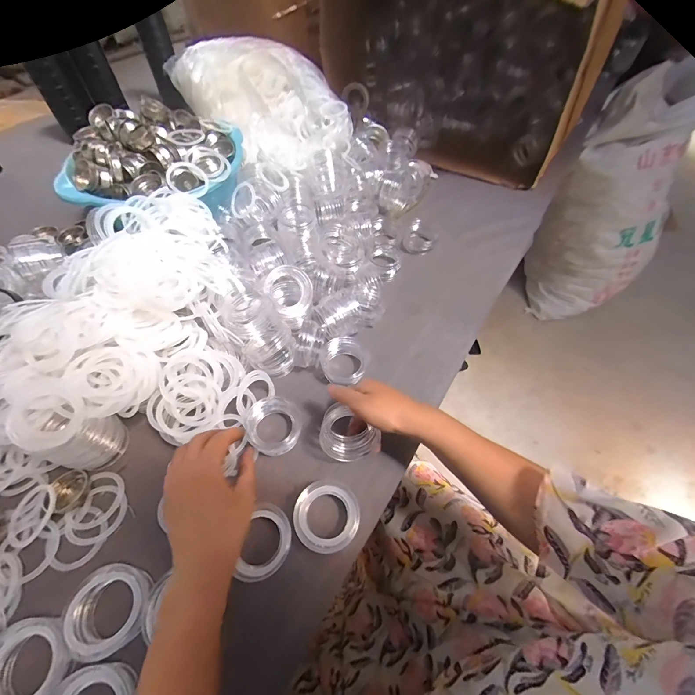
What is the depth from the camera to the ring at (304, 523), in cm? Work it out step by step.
Edges: (324, 481), (324, 554)
Real size across the line of sight ≈ 8.0 cm
Size in the image = 554 − 481 = 73 px
Focal length ≈ 330 px
Distance = focal length × real size ÷ size in the image = 330 × 8.0 ÷ 73 = 36.2 cm
